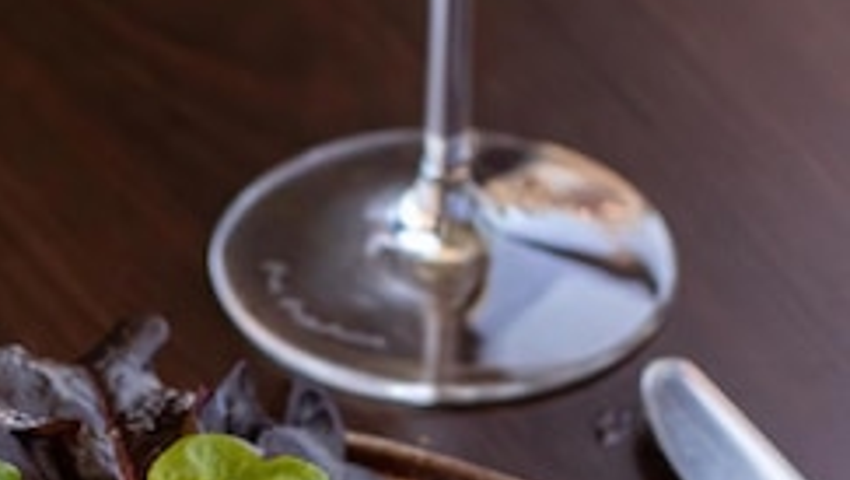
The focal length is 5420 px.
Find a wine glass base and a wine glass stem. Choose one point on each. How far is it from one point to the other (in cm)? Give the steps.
Wine glass base: pixel (442, 310), depth ≈ 97.8 cm
Wine glass stem: pixel (449, 8), depth ≈ 96.5 cm
Offset in the image plane ≈ 5.2 cm
Depth offset = 97.8 − 96.5 = 1.3 cm
Straight-line distance = √(offset in the image plane² + depth offset²) = √(5.2² + 1.3²) = 5.4 cm
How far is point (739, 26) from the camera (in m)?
1.04
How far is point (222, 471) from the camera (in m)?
0.84
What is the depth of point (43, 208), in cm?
101.1
